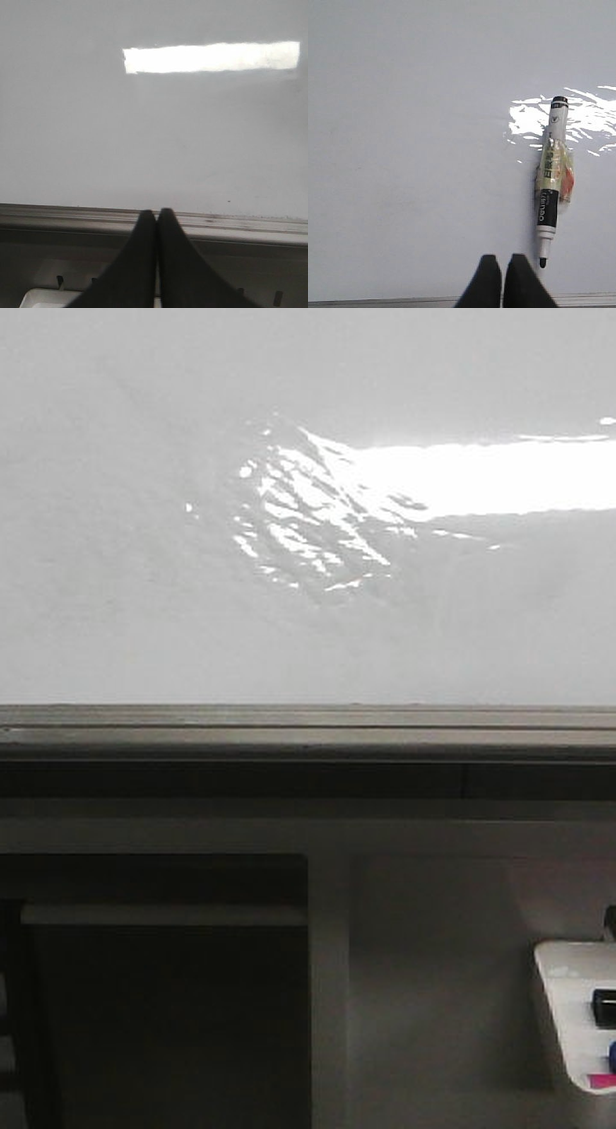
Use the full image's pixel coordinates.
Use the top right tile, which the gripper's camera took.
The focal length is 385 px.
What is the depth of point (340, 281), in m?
0.288
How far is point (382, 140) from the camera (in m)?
0.328
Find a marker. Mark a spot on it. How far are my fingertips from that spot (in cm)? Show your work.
Where the fingertips would meet: pixel (501, 282), depth ~ 11.6 cm
Marker: pixel (549, 184), depth ~ 29.7 cm
Forward = object depth - fingertip depth = 29.7 - 11.6 = 18.1 cm
Right of the fingertips ~ 3.6 cm
Down from the fingertips ~ -2.4 cm
Distance = sqrt(forward**2 + right**2 + down**2) = sqrt(18.1**2 + 3.6**2 + (-2.4)**2) = 18.6 cm
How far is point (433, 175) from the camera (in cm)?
32.0
